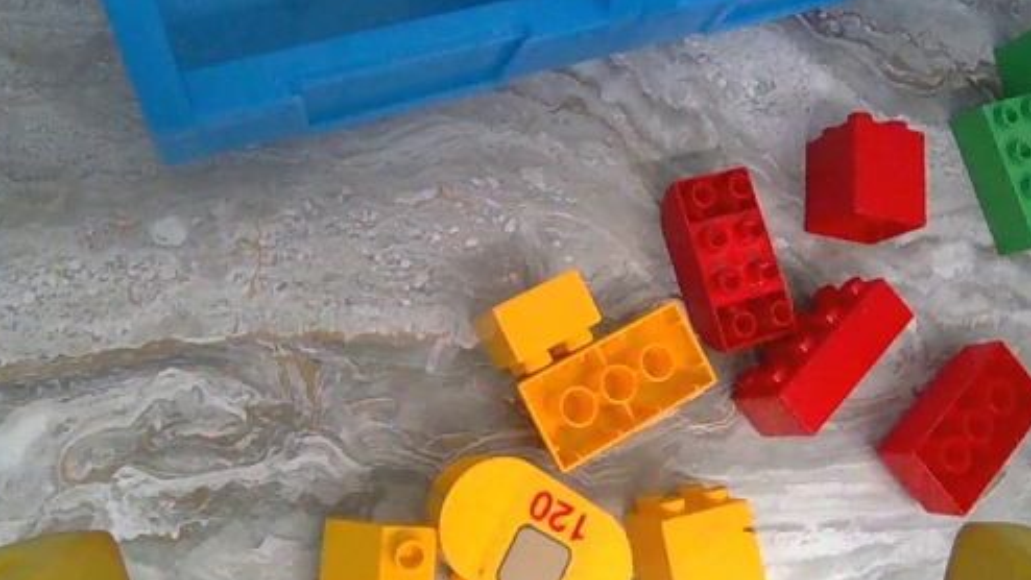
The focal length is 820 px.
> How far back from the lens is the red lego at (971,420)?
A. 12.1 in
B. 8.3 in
A
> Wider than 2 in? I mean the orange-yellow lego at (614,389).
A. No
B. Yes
A
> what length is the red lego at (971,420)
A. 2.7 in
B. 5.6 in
A
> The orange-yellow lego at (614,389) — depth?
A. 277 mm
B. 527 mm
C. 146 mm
A
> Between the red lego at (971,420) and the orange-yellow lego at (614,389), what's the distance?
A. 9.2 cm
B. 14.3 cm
B
